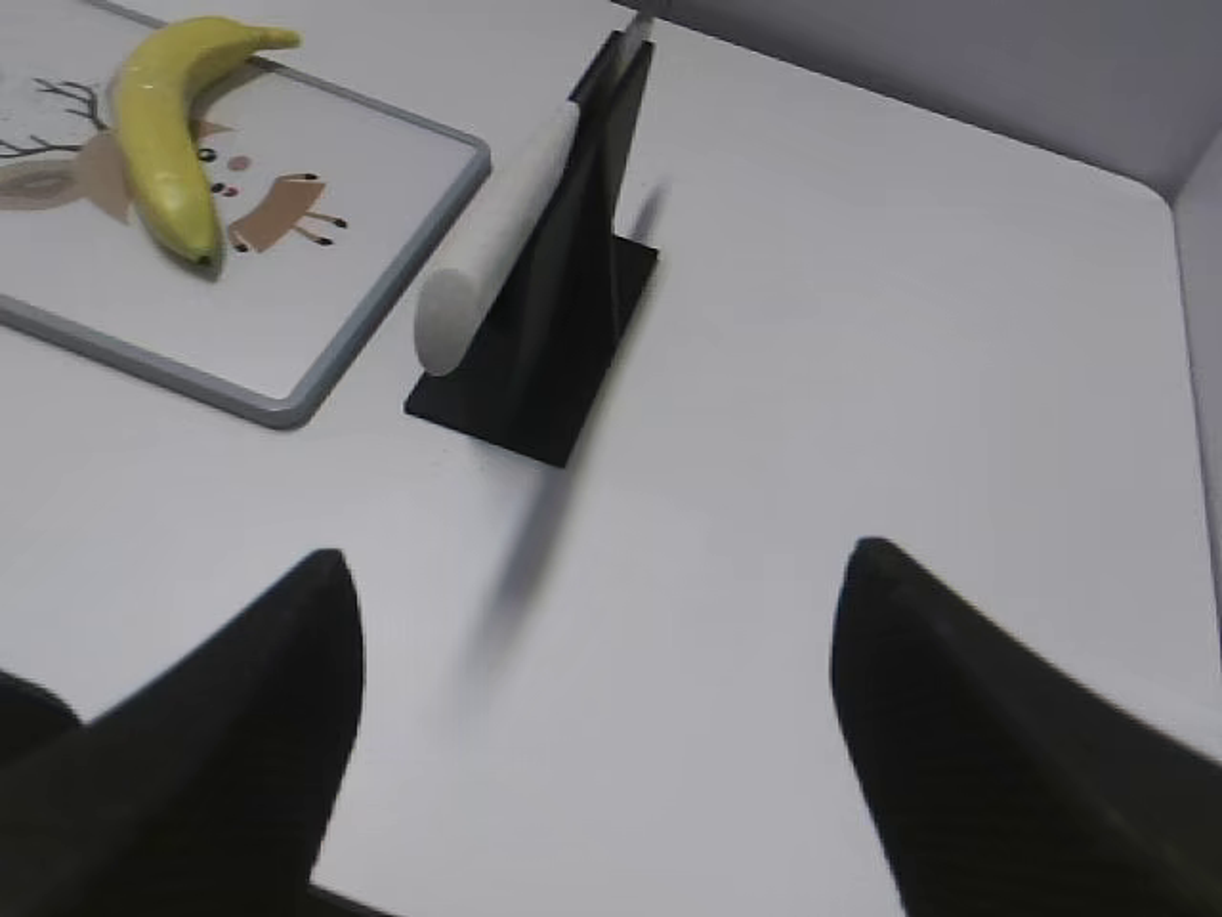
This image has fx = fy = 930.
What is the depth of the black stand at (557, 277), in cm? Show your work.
Real size: about 17.7 cm
Edges: (483, 439), (642, 94)
Apparent size = sqrt((642 - 483)^2 + (439 - 94)^2) = 380 px
Depth = focal length * real size / apparent size = 930 * 17.7 / 380 = 43.3 cm
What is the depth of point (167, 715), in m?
0.080
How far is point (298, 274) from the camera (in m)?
0.451
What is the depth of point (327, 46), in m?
0.569
